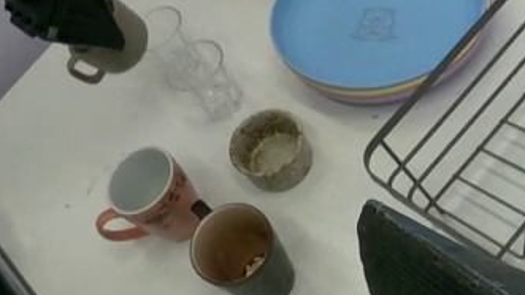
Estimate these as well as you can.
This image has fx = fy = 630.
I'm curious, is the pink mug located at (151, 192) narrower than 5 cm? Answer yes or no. No.
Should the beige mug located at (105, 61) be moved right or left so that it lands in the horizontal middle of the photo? Right.
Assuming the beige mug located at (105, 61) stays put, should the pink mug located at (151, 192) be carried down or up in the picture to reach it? Up.
